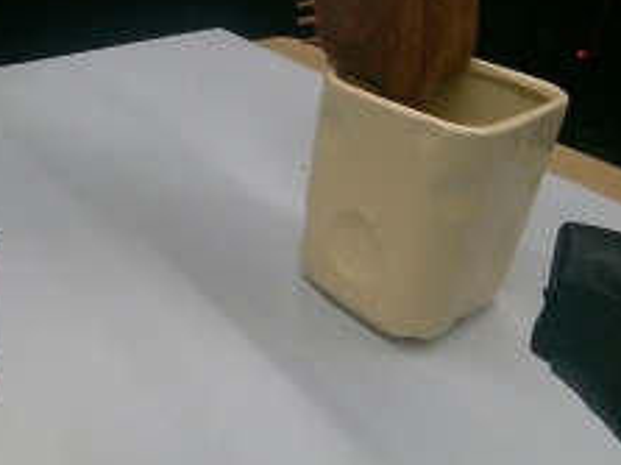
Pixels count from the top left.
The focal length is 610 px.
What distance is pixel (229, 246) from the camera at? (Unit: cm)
33.4 centimeters
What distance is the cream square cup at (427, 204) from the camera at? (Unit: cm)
24.2 centimeters
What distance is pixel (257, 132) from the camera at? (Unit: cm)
45.8 centimeters
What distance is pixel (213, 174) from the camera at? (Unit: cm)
39.8 centimeters
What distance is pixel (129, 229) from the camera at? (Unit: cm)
33.5 centimeters
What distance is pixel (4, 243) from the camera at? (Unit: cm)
31.1 centimeters
